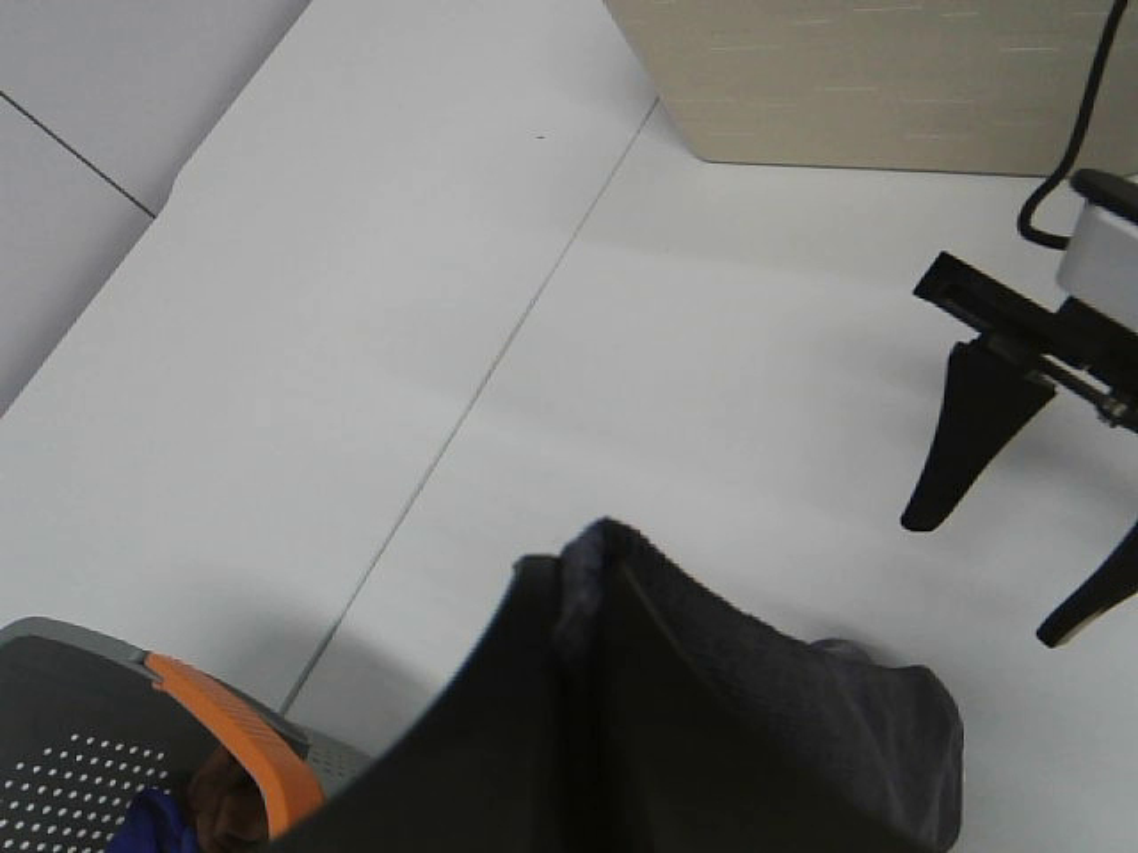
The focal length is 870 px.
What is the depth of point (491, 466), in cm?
62.5
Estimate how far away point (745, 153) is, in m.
0.642
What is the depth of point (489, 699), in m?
0.081
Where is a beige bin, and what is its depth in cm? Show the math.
Pixel: (879, 84)
Opposite edges: (657, 87), (1081, 87)
Size in the image = 1081 - 657 = 424 px
Actual size ≈ 25.9 cm
Depth = focal length * actual size / size in the image = 870 * 25.9 / 424 = 53.1 cm
